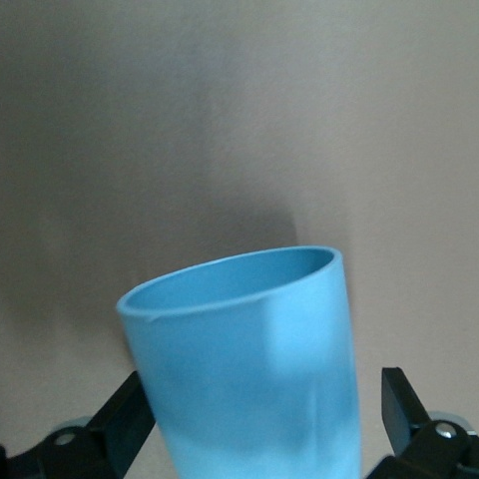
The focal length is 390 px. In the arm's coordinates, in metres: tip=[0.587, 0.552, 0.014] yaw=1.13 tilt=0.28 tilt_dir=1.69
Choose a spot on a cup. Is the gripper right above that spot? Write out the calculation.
Cup: at (239, 339)
Going straight down, the gripper lands at: (269, 381)
Offset right in the picture ~ -0.017 m
Offset up in the picture ~ 0.029 m
Picture right, in the arm's axes = (cos(yaw), sin(yaw)) = (cos(1.13), sin(1.13)) = (0.427, 0.904)
Picture up, in the arm's axes = (-sin(yaw), cos(yaw)) = (-0.904, 0.427)
Move = offset right * picture right + offset up * picture up = -0.017 * (0.427, 0.904) + 0.029 * (-0.904, 0.427) = (-0.033, -0.003) m
New position = tip + move = (0.587, 0.552) + (-0.033, -0.003) = (0.554, 0.549) m
Distance to move = sqrt((-0.033)**2 + (-0.003)**2) = 0.033 m
Lined up (within 0.02 m)? 0.033 >= 0.02, so no
